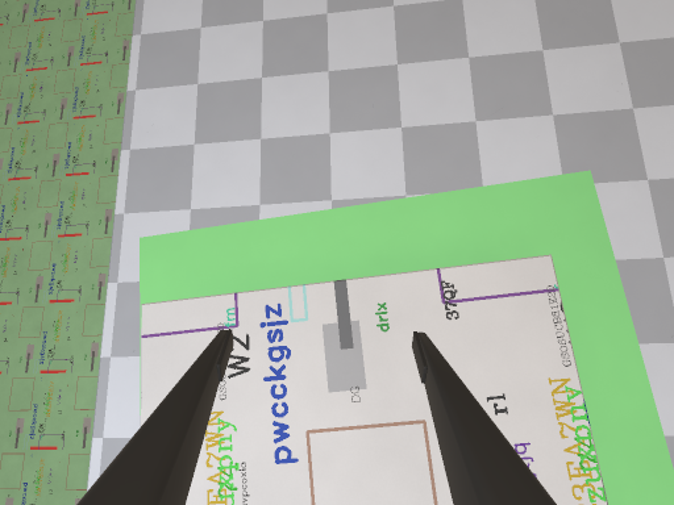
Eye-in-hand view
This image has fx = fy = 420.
Compare the depth of the box at pixel (x=360, y=389) and pixel (x=349, y=24); which is closer to the camera? Comparing how far the box at pixel (x=360, y=389) and pixel (x=349, y=24) are from the camera, the nearer is the box at pixel (x=360, y=389).
distance from camera to pixel (x=307, y=429) in inches? Pixel (x=307, y=429) is at a depth of 7.8 in.
How far back from the lens is pixel (x=411, y=384) in inches? The camera is separated from pixel (x=411, y=384) by 7.8 in.
Please compute the straight-line distance between the box at pixel (x=360, y=389) and pixel (x=349, y=24). [inches] The actual distance between the box at pixel (x=360, y=389) and pixel (x=349, y=24) is close to 10.5 in.
Pixel (x=578, y=111) — depth in inches? From the lens, pixel (x=578, y=111) is about 11.3 in away.
